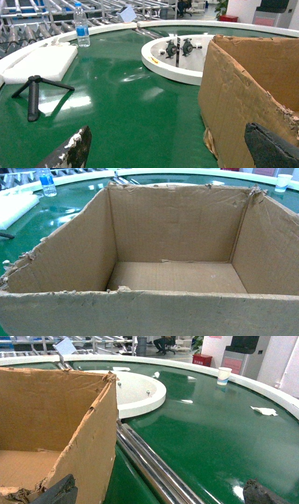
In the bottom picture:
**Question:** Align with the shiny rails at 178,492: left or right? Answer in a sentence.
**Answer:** Relative to my fingers, the shiny rails at 178,492 is on my right.

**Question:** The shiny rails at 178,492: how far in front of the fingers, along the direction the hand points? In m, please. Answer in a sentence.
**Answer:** Along the gripper's pointing direction, the shiny rails at 178,492 lies ahead of the fingertips by 0.229 m.

